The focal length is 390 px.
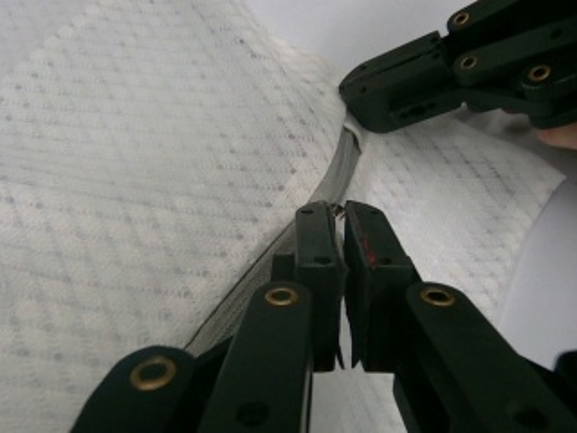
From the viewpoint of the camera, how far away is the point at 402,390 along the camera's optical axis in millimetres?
69

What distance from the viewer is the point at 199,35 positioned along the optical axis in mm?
179

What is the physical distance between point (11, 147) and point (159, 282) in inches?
3.14

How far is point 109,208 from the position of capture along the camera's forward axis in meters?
0.145

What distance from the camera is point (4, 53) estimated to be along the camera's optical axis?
6.56 inches

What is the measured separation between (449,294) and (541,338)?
10.9cm

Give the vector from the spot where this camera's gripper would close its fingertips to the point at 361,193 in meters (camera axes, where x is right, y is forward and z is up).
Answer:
(0.017, 0.049, 0.011)

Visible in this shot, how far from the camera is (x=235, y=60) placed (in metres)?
0.175

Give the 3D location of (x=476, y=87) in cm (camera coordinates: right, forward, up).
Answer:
(6.4, 13.1, 4.4)

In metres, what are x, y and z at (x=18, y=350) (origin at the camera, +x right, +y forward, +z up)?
(-0.084, 0.123, -0.042)

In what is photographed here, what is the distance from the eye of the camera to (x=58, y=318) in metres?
0.128

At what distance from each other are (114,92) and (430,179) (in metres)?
0.139

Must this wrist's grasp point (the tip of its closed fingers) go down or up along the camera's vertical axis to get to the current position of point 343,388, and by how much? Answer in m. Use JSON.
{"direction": "down", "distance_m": 0.055}

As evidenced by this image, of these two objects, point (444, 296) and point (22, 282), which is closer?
point (444, 296)

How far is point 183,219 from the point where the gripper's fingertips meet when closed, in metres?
0.063

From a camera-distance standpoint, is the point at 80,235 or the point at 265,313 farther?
the point at 80,235

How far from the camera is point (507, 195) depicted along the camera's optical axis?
16.1cm

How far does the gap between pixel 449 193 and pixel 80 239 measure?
0.478ft

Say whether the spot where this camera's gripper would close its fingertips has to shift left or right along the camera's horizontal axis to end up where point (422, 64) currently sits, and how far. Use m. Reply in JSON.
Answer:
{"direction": "right", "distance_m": 0.036}

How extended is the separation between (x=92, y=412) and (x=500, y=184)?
0.165m

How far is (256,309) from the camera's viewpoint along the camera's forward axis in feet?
0.224

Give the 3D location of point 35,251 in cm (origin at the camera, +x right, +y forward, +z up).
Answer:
(-8.7, 13.6, -1.2)

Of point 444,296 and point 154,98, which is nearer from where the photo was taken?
point 444,296

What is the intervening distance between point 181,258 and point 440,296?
0.097 meters

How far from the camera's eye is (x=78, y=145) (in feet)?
0.507
